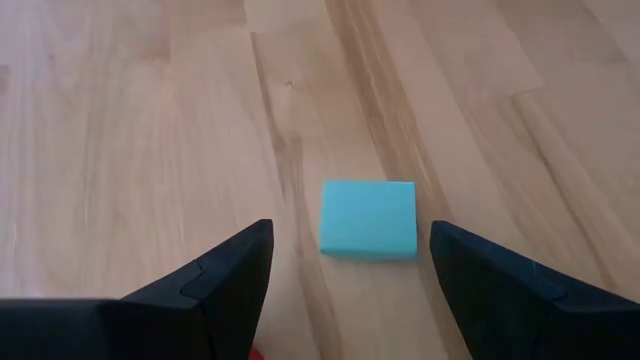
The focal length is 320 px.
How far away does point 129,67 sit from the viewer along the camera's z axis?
7.17 inches

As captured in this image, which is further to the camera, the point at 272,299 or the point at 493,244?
the point at 272,299

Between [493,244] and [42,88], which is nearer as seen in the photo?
[493,244]

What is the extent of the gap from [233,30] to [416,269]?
164 mm

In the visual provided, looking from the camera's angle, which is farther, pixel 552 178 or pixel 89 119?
pixel 89 119

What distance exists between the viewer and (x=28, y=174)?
0.522ft

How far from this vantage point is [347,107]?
0.164m

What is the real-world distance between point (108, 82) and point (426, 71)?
6.86 inches

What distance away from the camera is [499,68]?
0.168 meters

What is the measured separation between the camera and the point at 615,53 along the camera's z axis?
0.168 m

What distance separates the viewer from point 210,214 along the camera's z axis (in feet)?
0.480

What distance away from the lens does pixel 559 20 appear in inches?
7.02

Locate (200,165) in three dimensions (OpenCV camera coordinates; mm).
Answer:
(-59, -9, 156)

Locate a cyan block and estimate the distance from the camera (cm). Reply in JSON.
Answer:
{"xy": [369, 217], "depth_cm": 12.3}

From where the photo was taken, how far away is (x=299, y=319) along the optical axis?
0.128 m

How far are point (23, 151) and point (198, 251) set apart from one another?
0.112m

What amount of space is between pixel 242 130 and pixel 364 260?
0.284 ft

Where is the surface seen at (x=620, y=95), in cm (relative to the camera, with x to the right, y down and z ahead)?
(14.7, -4.3, 15.8)
